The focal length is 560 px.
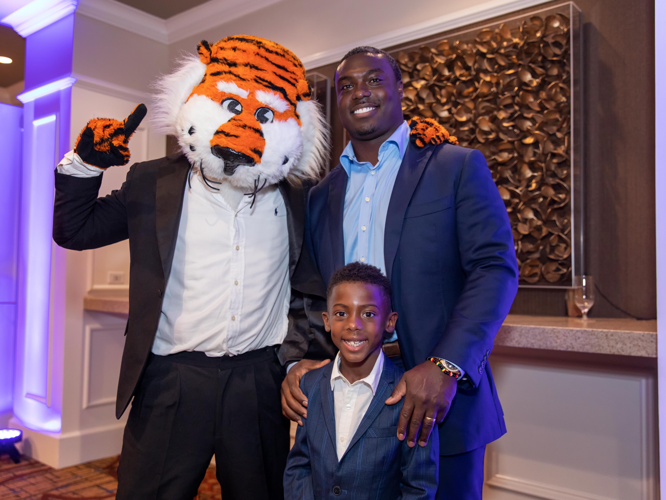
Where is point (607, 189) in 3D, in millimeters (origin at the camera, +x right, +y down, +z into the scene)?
(1160, -258, 2406)

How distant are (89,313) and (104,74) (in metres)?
1.63

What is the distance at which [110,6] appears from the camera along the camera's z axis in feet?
12.2

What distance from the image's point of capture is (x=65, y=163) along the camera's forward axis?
1432 millimetres

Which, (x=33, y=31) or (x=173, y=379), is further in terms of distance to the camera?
(x=33, y=31)

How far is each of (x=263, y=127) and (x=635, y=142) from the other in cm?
168

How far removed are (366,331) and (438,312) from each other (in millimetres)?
193

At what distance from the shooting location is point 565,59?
2452mm

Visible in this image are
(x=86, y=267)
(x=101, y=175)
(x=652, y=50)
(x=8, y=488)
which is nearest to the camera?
(x=101, y=175)

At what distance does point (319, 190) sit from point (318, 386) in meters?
0.59

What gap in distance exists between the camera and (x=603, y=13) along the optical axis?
8.02 feet

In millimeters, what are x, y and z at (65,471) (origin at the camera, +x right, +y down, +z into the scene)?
(-1671, 1379, 3395)

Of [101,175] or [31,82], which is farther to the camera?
[31,82]

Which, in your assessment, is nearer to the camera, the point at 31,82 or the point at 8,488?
the point at 8,488

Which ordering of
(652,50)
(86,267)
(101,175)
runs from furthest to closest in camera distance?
(86,267)
(652,50)
(101,175)

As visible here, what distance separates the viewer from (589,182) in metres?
2.44

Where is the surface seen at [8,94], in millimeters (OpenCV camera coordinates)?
(-3276, -1566, 5464)

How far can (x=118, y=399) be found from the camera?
4.97 feet

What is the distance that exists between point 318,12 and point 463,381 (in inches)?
112

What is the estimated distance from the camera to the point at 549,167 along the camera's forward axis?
2.47m

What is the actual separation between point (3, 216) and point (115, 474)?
192 centimetres

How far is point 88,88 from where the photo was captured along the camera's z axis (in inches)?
143

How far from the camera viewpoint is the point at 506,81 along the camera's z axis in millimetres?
2592
